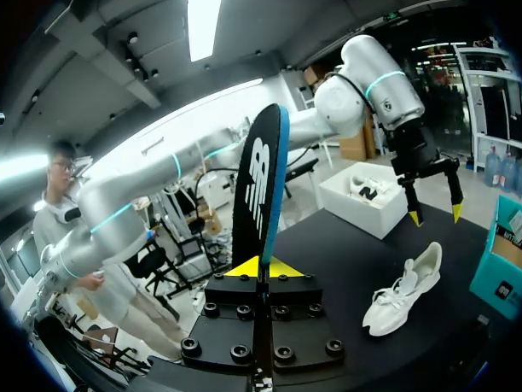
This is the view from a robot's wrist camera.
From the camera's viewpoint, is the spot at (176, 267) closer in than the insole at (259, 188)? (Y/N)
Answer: N
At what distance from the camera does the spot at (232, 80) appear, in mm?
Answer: about 4056 millimetres
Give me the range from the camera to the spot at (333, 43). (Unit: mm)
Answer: about 2780 millimetres
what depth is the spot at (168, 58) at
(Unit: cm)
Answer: about 241.3 centimetres
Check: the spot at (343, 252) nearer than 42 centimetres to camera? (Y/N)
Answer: N
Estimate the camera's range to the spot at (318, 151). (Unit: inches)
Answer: about 188.9 inches
